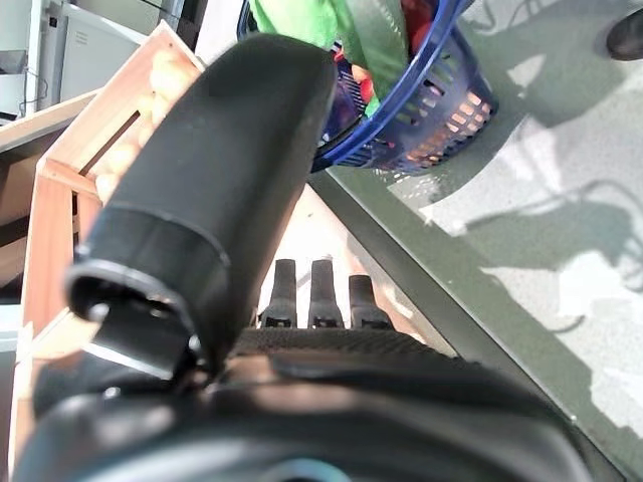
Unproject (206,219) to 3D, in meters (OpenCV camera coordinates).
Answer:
(-0.015, -0.004, 0.052)

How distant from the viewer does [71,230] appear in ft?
1.656

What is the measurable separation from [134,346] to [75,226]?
0.585 m

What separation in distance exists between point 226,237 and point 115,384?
0.028m

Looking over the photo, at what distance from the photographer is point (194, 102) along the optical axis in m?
0.062

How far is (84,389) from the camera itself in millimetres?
47

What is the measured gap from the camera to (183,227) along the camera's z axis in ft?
0.163

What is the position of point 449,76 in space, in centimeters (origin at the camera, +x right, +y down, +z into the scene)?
(18.5, -20.0, 36.6)

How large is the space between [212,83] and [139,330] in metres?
0.051

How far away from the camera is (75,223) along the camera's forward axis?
20.50 inches

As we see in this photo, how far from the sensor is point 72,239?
1.616 feet

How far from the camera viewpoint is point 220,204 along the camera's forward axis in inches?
2.11

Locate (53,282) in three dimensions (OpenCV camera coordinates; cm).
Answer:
(-32.8, 5.5, 41.6)

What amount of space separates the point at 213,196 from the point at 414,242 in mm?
638

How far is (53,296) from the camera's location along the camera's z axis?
1.319ft

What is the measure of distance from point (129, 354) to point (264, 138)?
4.6 cm

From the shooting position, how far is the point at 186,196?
5.2cm
